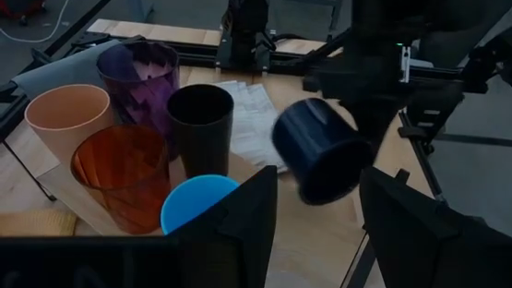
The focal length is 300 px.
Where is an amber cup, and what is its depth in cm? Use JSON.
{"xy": [120, 160], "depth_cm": 35.2}
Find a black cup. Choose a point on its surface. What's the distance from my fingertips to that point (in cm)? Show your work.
Where the fingertips would meet: at (324, 183), depth: about 11.0 cm
Black cup: at (199, 106), depth: about 38.2 cm
Forward = object depth - fingertip depth = 38.2 - 11.0 = 27.2 cm
Right of the fingertips: about -13.5 cm
Down from the fingertips: about -5.0 cm
Distance = sqrt(forward^2 + right^2 + down^2) = sqrt(27.2^2 + (-13.5)^2 + (-5.0)^2) = 30.8 cm
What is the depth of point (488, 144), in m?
2.073
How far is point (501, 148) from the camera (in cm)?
205.9
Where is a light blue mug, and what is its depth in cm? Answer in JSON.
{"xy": [204, 189], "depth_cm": 33.0}
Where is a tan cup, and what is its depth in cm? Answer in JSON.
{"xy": [68, 113], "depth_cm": 34.8}
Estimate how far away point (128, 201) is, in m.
0.303
